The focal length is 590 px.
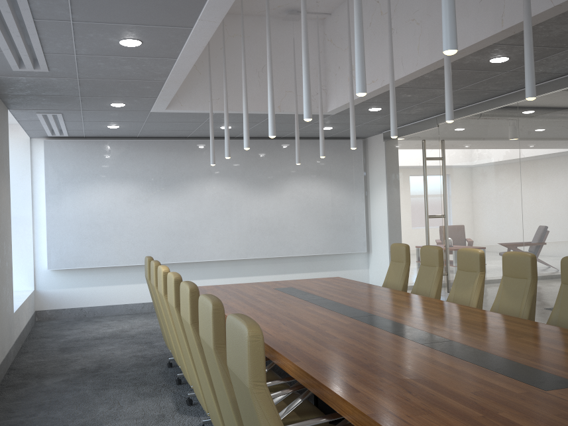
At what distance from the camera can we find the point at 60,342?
9.01 meters

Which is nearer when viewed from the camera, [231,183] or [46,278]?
[46,278]

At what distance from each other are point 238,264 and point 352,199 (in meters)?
2.86

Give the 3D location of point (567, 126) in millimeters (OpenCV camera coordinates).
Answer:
(3616, -1109, 7621)

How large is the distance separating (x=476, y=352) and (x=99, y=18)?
12.5ft

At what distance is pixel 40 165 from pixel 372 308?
7.83m

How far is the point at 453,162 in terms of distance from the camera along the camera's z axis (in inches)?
393

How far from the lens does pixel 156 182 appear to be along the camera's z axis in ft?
38.0

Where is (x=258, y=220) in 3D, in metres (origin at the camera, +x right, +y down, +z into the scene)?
(-0.53, 0.16, 12.24)

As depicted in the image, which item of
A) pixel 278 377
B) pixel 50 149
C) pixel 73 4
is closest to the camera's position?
pixel 73 4

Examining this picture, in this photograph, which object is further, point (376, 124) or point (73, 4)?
point (376, 124)

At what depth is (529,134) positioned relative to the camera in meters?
8.27

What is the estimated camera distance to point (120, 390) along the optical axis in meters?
6.41

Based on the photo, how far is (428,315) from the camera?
5459 mm

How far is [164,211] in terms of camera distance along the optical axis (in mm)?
11632

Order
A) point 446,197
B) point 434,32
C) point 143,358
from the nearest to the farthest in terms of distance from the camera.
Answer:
point 434,32, point 143,358, point 446,197

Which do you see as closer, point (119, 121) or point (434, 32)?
point (434, 32)

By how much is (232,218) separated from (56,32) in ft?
24.0

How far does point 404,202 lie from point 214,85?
15.3 ft

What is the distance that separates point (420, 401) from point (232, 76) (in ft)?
22.7

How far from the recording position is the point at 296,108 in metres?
9.01

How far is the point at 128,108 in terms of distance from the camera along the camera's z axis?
858 centimetres

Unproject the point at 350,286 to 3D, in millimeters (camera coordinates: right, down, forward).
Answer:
(863, 959, 7717)
